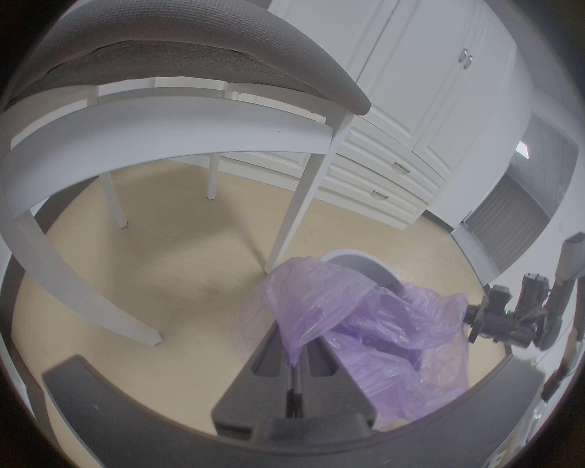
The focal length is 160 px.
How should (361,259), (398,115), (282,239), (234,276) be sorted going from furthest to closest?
(398,115)
(234,276)
(282,239)
(361,259)

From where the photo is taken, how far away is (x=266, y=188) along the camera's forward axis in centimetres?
73.8

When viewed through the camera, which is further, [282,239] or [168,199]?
[168,199]

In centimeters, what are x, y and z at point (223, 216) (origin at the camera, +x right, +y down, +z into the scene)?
(-24.4, -6.6, 53.2)

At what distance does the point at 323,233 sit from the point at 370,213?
17.06 inches

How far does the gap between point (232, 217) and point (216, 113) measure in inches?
19.22

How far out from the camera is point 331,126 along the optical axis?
17.8 centimetres

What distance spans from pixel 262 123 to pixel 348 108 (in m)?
0.094

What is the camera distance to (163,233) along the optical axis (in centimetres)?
39.8

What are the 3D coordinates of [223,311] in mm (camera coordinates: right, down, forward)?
(-164, 181, 332)

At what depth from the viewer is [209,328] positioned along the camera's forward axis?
293mm

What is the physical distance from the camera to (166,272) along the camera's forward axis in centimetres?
33.5

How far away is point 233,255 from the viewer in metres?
0.444

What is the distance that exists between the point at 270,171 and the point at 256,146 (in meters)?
0.640

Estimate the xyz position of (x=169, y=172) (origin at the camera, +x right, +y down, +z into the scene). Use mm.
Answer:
(-567, -285, 581)

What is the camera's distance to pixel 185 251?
0.393 m

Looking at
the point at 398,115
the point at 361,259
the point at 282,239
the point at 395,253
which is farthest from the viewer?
the point at 395,253

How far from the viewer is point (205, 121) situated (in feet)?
0.262

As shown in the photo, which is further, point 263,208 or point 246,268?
point 263,208

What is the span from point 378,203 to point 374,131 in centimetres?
40.4

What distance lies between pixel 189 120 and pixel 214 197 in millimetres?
555

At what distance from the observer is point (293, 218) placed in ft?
0.961

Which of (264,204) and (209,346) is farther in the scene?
(264,204)
